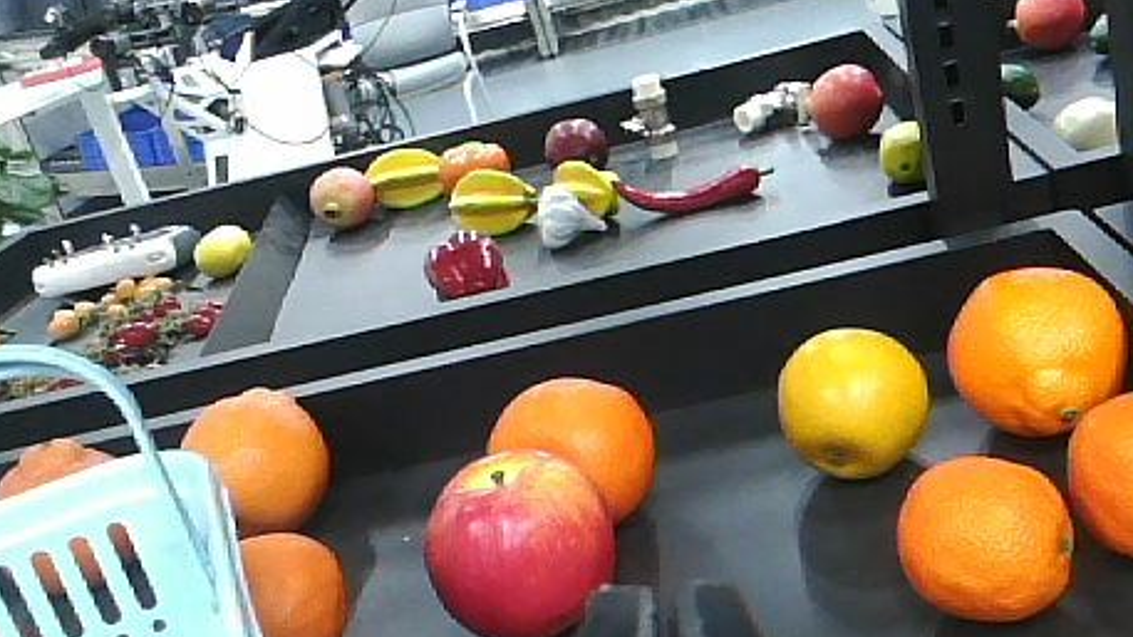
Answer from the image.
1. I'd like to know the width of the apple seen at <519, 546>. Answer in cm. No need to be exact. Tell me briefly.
I'd put it at 9 cm.
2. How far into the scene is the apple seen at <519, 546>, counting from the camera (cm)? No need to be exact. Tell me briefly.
Maybe 59 cm.
